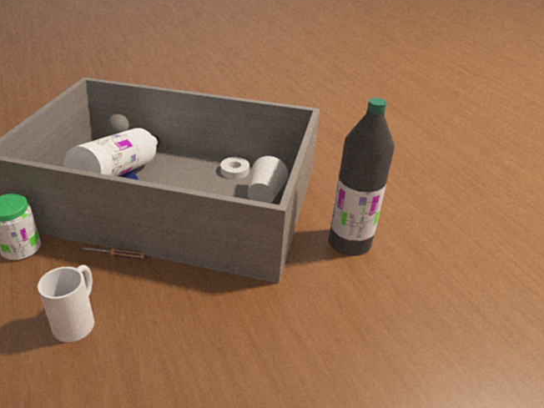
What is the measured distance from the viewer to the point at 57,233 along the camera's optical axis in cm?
97.4

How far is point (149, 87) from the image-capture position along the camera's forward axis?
118.5 centimetres

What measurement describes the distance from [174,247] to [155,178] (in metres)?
0.30

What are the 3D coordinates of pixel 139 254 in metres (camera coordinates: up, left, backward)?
(-0.097, 0.256, -0.935)

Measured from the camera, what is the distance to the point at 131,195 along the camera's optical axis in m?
0.87

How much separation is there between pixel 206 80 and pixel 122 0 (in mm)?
1104

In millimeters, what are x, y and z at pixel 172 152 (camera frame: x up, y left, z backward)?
(135, 260, -1266)

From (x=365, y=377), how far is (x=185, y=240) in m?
0.39

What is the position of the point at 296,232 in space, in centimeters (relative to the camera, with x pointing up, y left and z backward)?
(-6.0, -5.1, -103.8)

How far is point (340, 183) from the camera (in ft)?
3.02

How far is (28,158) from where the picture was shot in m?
1.04

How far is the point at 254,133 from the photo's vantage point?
1.19 metres

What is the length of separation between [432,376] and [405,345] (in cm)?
6.3

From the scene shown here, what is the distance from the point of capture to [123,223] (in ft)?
3.00

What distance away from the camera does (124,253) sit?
936 mm

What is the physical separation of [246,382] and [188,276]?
0.25m

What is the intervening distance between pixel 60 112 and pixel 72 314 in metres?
0.57

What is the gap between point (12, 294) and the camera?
0.85 m
